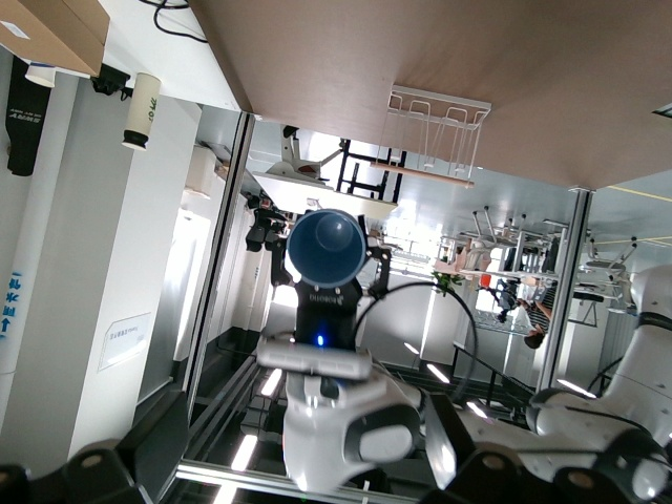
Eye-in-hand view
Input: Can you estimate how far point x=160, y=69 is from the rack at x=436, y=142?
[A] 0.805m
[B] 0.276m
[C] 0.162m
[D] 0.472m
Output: [A]
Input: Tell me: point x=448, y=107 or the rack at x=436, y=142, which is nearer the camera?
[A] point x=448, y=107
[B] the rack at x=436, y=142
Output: [A]
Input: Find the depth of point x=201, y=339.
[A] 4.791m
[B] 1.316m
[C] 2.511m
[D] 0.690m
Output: [B]
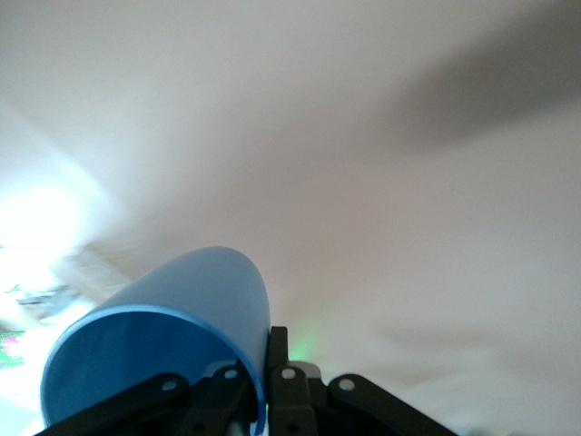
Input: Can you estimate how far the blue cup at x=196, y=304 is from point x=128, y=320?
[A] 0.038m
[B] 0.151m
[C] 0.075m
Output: [C]
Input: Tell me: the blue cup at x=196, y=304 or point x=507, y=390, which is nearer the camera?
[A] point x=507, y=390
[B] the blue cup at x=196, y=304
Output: [B]
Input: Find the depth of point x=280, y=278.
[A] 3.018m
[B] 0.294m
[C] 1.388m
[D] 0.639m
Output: [D]
